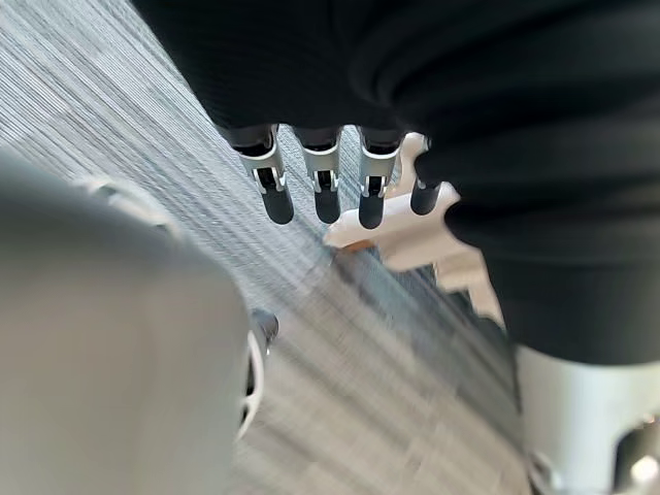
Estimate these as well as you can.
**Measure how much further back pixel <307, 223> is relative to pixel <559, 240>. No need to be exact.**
Approximately 53 cm

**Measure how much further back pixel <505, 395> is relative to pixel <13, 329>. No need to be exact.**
Approximately 75 cm

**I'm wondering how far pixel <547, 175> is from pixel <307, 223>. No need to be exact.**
Approximately 54 cm

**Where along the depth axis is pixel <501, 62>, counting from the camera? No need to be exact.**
Approximately 4 cm

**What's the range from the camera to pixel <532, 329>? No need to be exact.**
Approximately 6 cm

